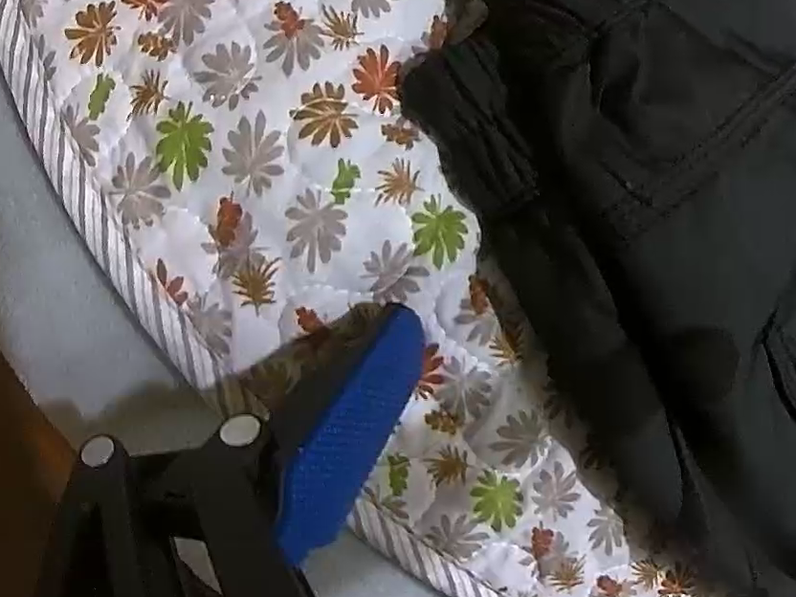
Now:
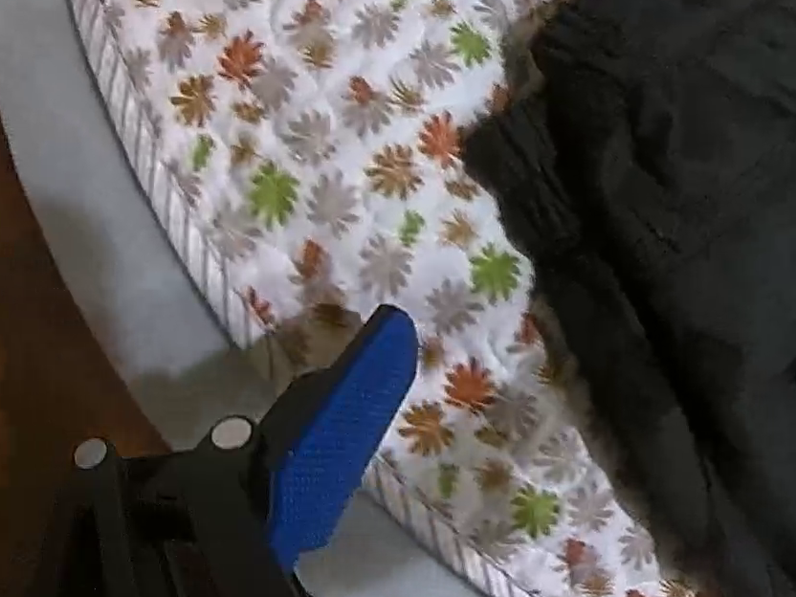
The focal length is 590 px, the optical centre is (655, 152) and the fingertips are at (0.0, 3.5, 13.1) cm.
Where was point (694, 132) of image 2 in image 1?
[659, 79]
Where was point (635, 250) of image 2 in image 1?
[603, 206]
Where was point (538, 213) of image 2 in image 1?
[490, 164]
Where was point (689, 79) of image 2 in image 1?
[651, 22]
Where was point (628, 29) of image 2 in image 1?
out of view
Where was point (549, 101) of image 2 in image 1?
[497, 39]
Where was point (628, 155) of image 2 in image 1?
[590, 102]
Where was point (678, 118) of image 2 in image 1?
[645, 62]
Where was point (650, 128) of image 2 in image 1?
[617, 72]
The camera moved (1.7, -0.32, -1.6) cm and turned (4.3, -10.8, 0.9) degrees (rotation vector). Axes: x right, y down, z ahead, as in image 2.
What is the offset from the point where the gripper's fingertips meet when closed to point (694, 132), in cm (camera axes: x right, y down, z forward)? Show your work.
In image 1: (659, 79)
Lens distortion: small
Corrected for the turn = (659, 79) rotated by (-4.3, 10.8, -0.9) degrees = (771, 122)
Parallax in x = 771 - 694 = 77 px
Pixels from centre = 771 - 655 = 116 px
Depth = (focal length * move right - pixels from centre * move ahead) / parallax = (590 * 1.7 - 116 * (-1.6)) / 77 = (1003 - (-185.6)) / 77 = 1188.6 / 77 = 15.4 cm
Right of the camera = (x - centre x) * depth / focal length = (694 - 655) * 15.4 / 590 = 1.0 cm
Down from the camera = (y - centre y) * depth / focal length = (132 - 152) * 15.4 / 590 = -0.5 cm
From the fingertips = (right, down, depth) - fingertips = (1.0, -0.5, 15.4) - (0.0, 3.5, 13.1) = (1.0, -4.0, 2.3) cm
Would closing now pinch that exact spot? no
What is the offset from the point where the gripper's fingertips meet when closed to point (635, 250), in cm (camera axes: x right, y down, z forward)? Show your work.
In image 1: (603, 206)
Lens distortion: small
Corrected for the turn = (603, 206) rotated by (-4.3, 10.8, -0.9) degrees = (716, 251)
Parallax in x = 716 - 635 = 81 px
Pixels from centre = 716 - 655 = 61 px
Depth = (focal length * move right - pixels from centre * move ahead) / parallax = (590 * 1.7 - 61 * (-1.6)) / 81 = (1003 - (-97.6)) / 81 = 1100.6 / 81 = 13.6 cm
Right of the camera = (x - centre x) * depth / focal length = (635 - 655) * 13.6 / 590 = -0.5 cm
Down from the camera = (y - centre y) * depth / focal length = (250 - 152) * 13.6 / 590 = 2.3 cm
From the fingertips = (right, down, depth) - fingertips = (-0.5, 2.3, 13.6) - (0.0, 3.5, 13.1) = (-0.5, -1.2, 0.5) cm
Would closing now pinch that exact spot? maybe
